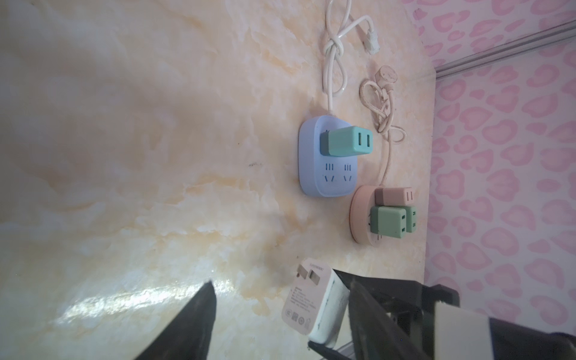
axial distance tip to the teal plug at (346, 141) (meters) ... 0.146
horizontal and vertical fingertip correction for the teal plug at (346, 141) (meters; use signs: + is right and down) ... (+0.070, -0.025)
the pale blue rounded-square power strip left/right of gripper ... right
the pale blue rounded-square power strip forward separation from the fingertips along the approach axis (meters) ... 0.166
